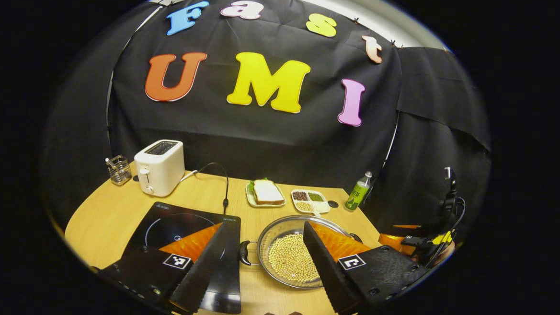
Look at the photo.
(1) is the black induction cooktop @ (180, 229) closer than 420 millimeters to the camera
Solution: yep
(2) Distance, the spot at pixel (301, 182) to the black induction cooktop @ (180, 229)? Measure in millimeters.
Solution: about 632 millimeters
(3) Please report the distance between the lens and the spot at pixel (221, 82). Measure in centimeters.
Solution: about 54.3 centimeters
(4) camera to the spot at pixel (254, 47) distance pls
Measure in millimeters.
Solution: about 503 millimeters
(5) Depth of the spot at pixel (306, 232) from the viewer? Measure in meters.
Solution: about 0.139 meters
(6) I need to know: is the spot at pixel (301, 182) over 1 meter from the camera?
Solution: nope
